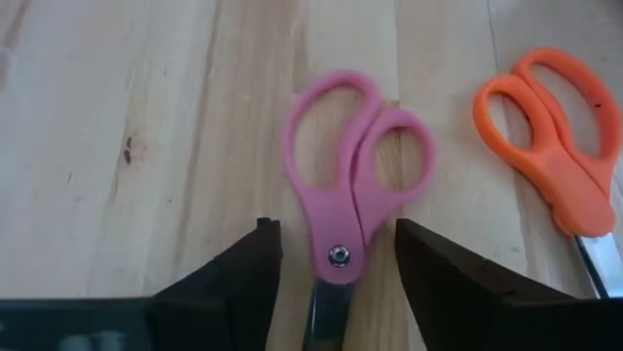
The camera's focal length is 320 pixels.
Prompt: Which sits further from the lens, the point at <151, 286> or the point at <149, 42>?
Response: the point at <149, 42>

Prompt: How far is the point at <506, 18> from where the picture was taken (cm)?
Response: 13.8 centimeters

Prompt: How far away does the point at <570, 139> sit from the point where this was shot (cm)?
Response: 11.7 centimeters

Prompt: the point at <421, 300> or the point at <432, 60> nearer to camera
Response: the point at <421, 300>

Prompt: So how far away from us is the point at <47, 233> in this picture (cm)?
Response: 10.4 centimeters

